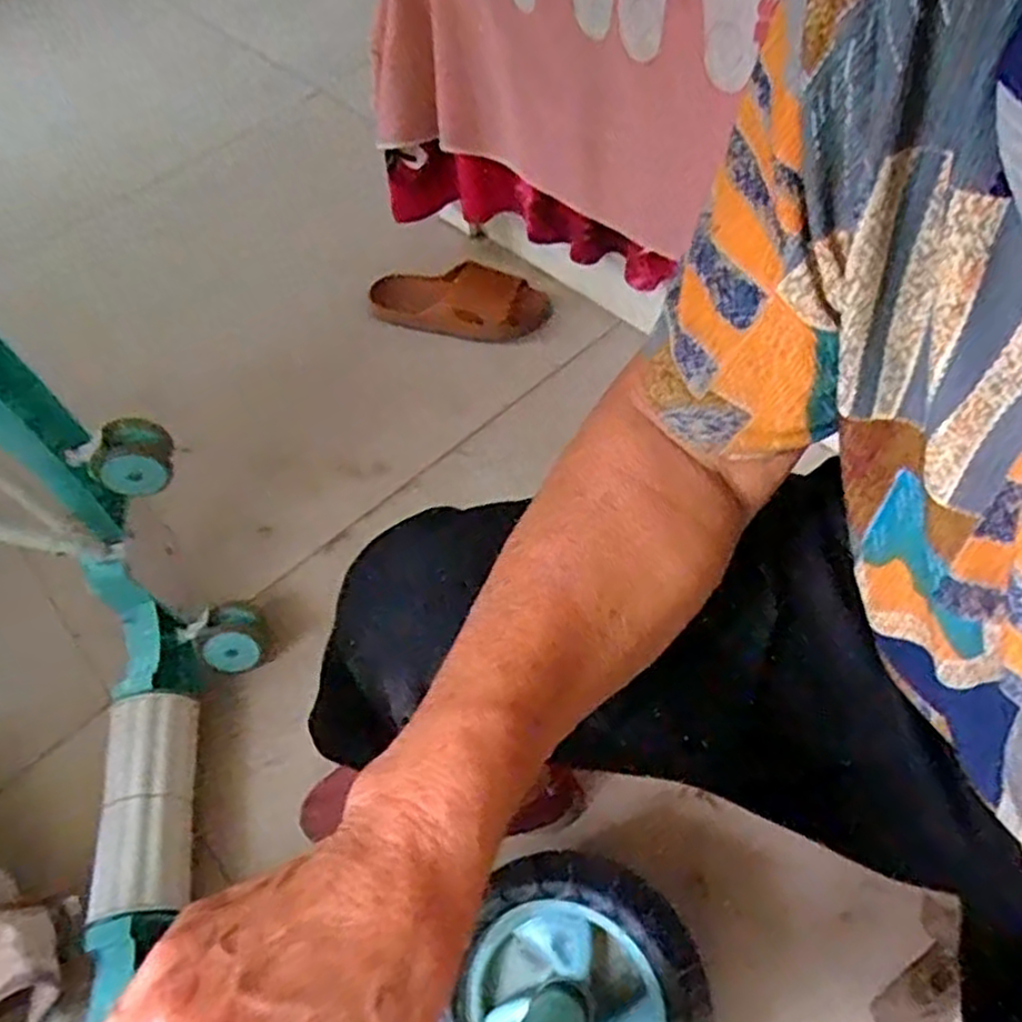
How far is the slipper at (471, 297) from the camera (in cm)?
105.0
